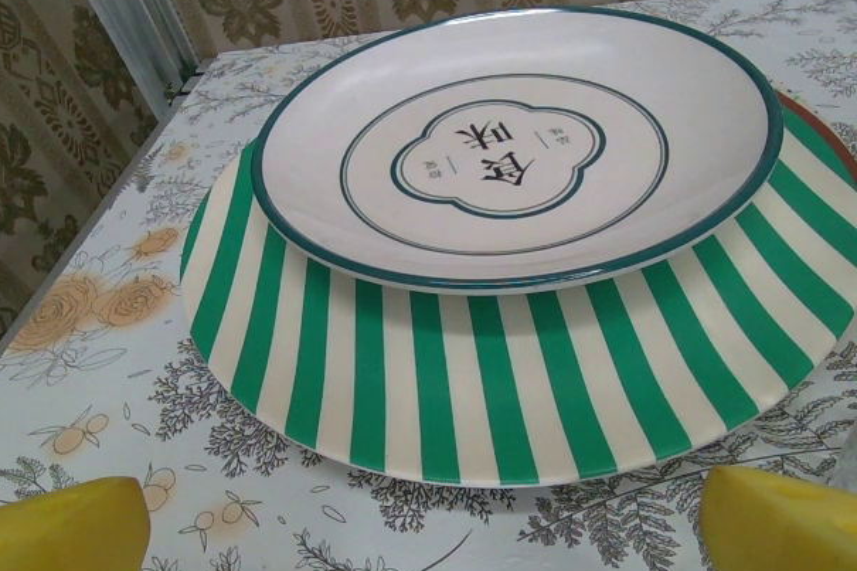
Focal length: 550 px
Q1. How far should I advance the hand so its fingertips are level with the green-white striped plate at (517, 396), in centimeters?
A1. 6.1 cm

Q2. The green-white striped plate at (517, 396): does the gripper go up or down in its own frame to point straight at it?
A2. down

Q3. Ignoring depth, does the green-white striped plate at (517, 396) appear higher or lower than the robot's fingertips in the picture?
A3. higher

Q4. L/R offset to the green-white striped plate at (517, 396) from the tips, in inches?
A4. right by 1.2 in

